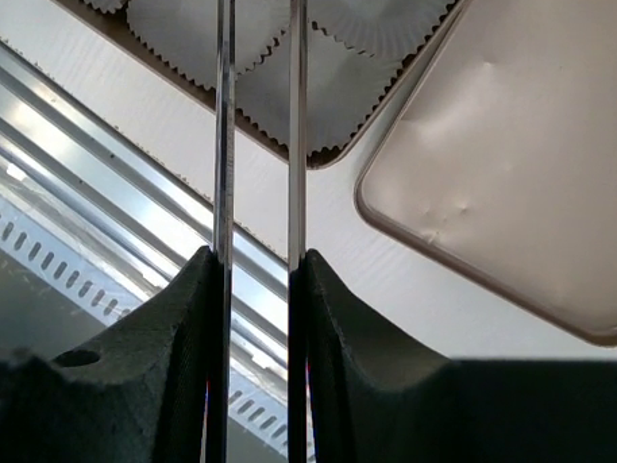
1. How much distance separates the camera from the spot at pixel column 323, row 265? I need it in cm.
About 13.6 centimeters.
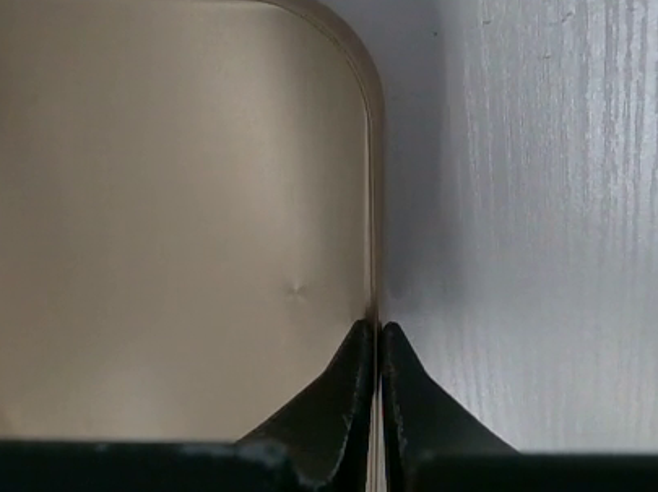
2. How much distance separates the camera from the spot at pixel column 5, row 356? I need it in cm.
About 18.6 centimeters.
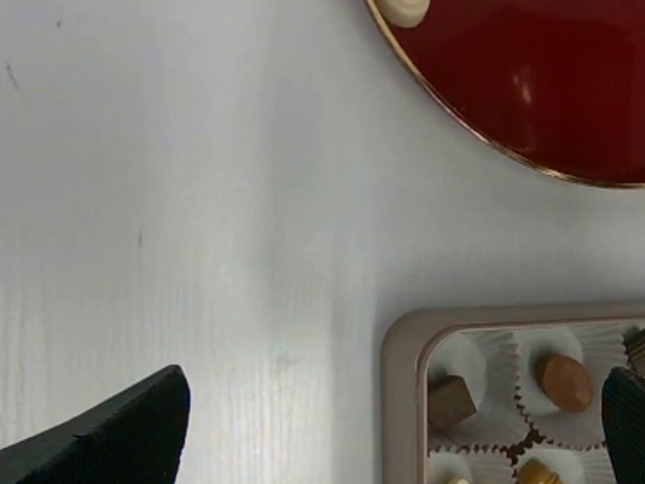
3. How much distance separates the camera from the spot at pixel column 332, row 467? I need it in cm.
About 32.4 centimeters.
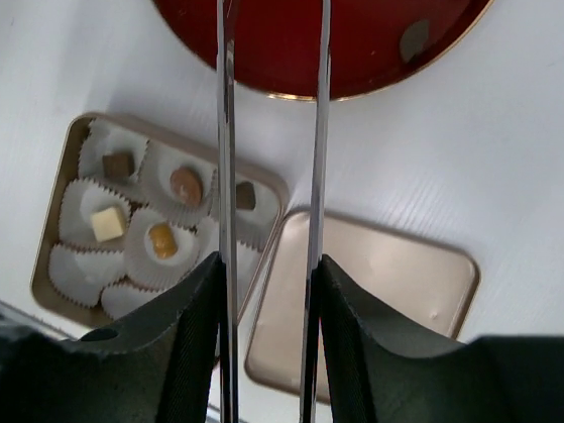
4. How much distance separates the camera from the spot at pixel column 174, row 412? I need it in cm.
About 7.3 centimeters.
